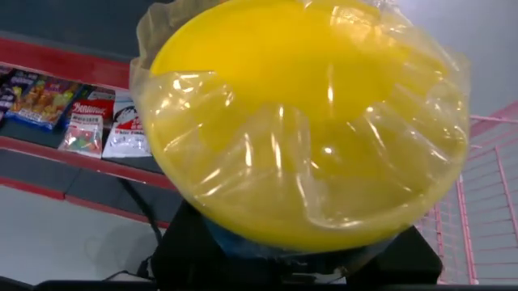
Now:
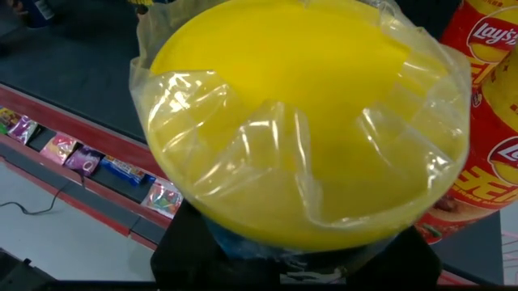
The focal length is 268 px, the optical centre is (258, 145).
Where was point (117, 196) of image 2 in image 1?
[31, 146]
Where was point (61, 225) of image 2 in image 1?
out of view
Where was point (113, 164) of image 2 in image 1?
[20, 115]
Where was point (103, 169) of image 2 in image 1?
[9, 122]
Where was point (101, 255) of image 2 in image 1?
[36, 224]
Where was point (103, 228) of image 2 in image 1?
[33, 198]
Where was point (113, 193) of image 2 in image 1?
[26, 144]
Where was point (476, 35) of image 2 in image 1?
out of view
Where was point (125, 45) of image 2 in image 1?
out of view
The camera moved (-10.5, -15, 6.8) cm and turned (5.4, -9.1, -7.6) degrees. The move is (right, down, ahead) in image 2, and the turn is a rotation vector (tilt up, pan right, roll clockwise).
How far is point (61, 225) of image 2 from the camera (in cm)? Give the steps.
In image 1: out of view, so can't triangulate
Estimated depth ≈ 121.7 cm
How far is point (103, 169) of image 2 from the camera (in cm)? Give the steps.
In image 1: (9, 122)
Lens distortion: small
Corrected for the turn = (9, 122) rotated by (-5.4, 9.1, 7.6) degrees = (83, 122)
Shift in y = 122 - 169 = -47 px
Pixels from centre = 122 - 145 = -23 px
Depth = (focal length · move down - pixels from centre · move ahead) / shift = (268 · (-15) - (-23) · 6.8) / (-47) = (-4020 - (-156.4)) / (-47) = -3863.6 / (-47) = 82.2 cm
